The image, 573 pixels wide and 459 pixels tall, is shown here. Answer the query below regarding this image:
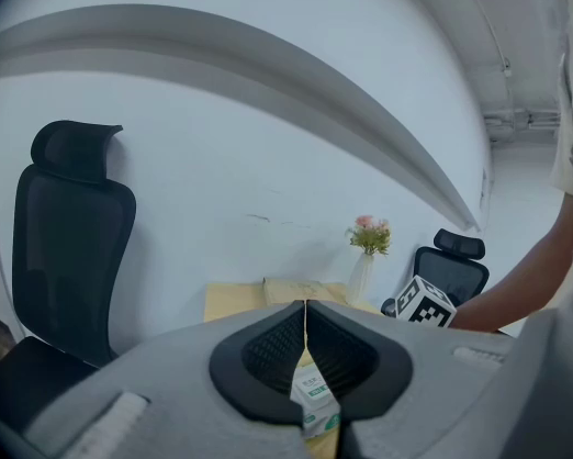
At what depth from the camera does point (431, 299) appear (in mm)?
163

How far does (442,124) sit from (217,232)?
1.300 meters

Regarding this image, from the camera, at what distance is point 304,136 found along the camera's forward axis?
549 millimetres

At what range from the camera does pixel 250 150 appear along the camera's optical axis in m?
0.506

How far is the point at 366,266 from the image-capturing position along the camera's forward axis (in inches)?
22.57

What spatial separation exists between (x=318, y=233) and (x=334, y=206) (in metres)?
0.129

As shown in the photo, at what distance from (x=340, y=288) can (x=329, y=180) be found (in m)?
0.493

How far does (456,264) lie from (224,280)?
1.422m

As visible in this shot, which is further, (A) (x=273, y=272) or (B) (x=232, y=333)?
(A) (x=273, y=272)

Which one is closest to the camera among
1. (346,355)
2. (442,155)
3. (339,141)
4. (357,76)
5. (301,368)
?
(346,355)

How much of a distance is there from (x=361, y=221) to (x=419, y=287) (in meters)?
0.366

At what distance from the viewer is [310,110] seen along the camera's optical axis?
52.6 cm

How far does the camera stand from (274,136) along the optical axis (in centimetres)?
51.6

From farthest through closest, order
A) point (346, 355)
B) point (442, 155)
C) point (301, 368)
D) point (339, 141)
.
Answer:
point (442, 155), point (339, 141), point (301, 368), point (346, 355)

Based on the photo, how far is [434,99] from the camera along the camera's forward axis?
539 mm

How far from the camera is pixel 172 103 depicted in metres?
0.386

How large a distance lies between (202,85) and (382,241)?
789mm

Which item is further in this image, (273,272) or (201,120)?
(273,272)

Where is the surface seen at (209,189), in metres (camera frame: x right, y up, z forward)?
(-0.244, 0.122, 0.496)

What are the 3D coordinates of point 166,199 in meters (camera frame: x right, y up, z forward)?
(-0.372, 0.088, 0.459)

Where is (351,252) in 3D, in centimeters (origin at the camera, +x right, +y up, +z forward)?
(31.8, -11.4, 76.7)

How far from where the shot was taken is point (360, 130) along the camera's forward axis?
2.023 feet

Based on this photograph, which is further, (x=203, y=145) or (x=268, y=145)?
(x=268, y=145)
